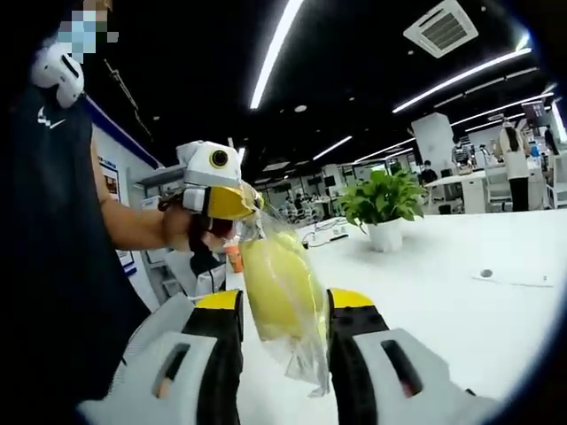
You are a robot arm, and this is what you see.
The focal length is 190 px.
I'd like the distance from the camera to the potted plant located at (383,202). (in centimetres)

The potted plant located at (383,202) sits about 58.7 centimetres away.

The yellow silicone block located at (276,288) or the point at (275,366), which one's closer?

The yellow silicone block located at (276,288) sits closer.

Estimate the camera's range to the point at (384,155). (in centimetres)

The depth is 509.6 centimetres.

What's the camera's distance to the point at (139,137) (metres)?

Its depth is about 2.206 metres.

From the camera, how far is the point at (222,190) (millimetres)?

It's about 137 millimetres away.

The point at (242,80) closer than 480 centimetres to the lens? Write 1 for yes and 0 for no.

1

